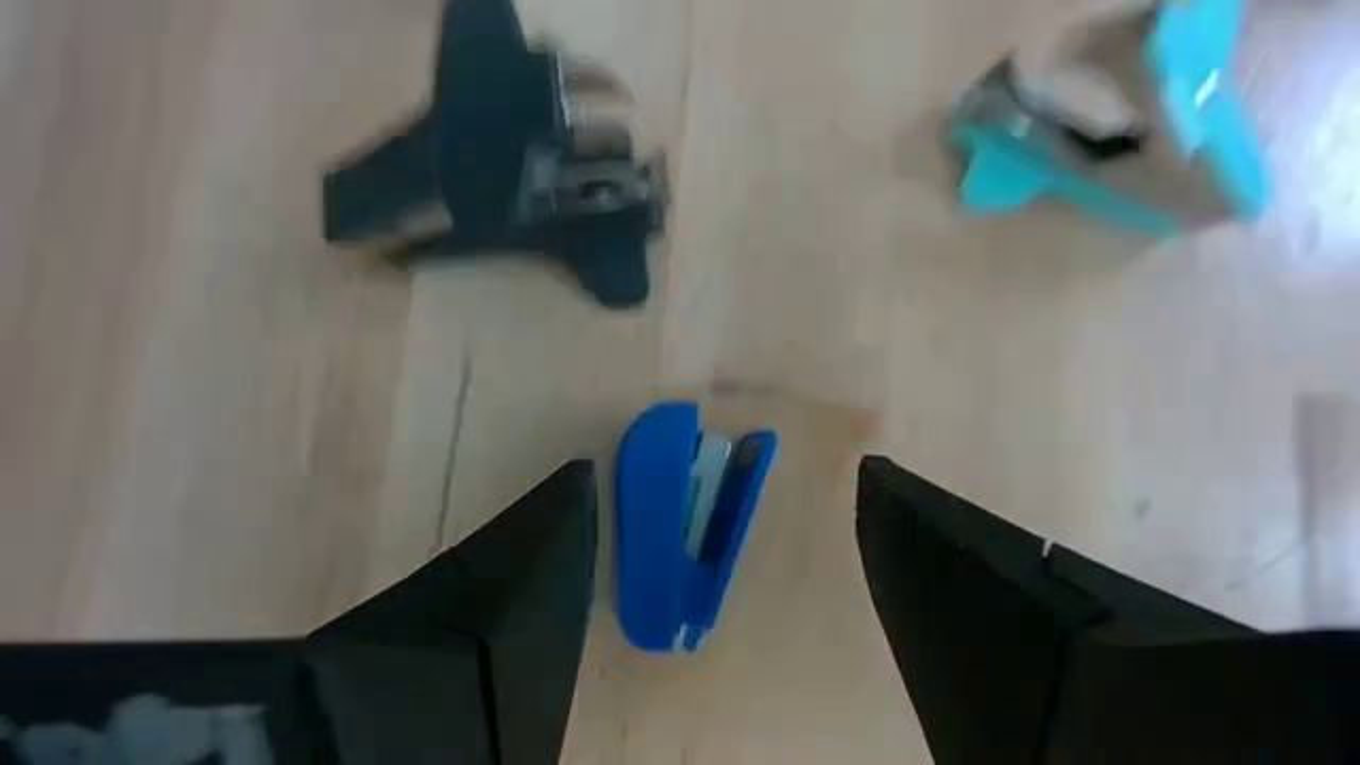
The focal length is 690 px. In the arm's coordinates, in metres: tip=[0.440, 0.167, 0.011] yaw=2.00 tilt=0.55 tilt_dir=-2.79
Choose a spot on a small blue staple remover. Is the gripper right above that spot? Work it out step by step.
Small blue staple remover: at (689, 528)
Where the gripper would land: (739, 501)
Offset right in the picture ≈ -0.007 m
Offset up in the picture ≈ -0.004 m
Picture right, in the arm's axes = (cos(yaw), sin(yaw)) = (cos(2.00), sin(2.00)) = (-0.416, 0.909)
Picture up, in the arm's axes = (-sin(yaw), cos(yaw)) = (-0.909, -0.416)
Move = offset right × picture right + offset up × picture up = -0.007 × (-0.416, 0.909) + (-0.004) × (-0.909, -0.416) = (0.007, -0.005) m
New position = tip + move = (0.440, 0.167) + (0.007, -0.005) = (0.447, 0.162) m
Distance to move = √(0.007² + (-0.005)²) = 0.009 m
Lined up (within 0.02 m)? 0.009 < 0.02, so yes
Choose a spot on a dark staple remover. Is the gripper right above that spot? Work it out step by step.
Dark staple remover: at (513, 158)
Where the gripper would land: (739, 501)
Offset right in the picture ≈ -0.033 m
Offset up in the picture ≈ 0.044 m
Picture right, in the arm's axes = (cos(yaw), sin(yaw)) = (cos(2.00), sin(2.00)) = (-0.416, 0.909)
Picture up, in the arm's axes = (-sin(yaw), cos(yaw)) = (-0.909, -0.416)
Move = offset right × picture right + offset up × picture up = -0.033 × (-0.416, 0.909) + 0.044 × (-0.909, -0.416) = (-0.026, -0.048) m
New position = tip + move = (0.440, 0.167) + (-0.026, -0.048) = (0.414, 0.119) m
Distance to move = √((-0.026)² + (-0.048)²) = 0.055 m
Lined up (within 0.02 m)? 0.055 ≥ 0.02, so no
